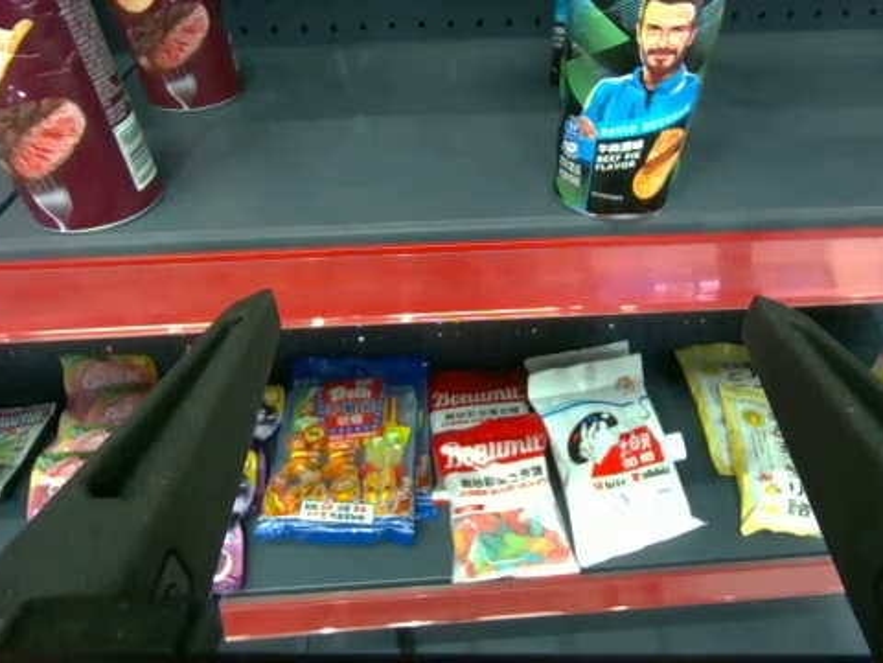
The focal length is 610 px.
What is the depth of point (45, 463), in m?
0.648
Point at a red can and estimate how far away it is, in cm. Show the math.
Position in the image: (179, 34)
Opposite edges: (136, 61), (228, 35)
Size in pixels = √((228 − 136)² + (61 − 35)²) = 96 px
True size ≈ 6.1 cm
Depth = focal length × true size / size in pixels = 610 × 6.1 / 96 = 38.8 cm
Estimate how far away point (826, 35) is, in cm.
52.7
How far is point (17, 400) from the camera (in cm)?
76.4
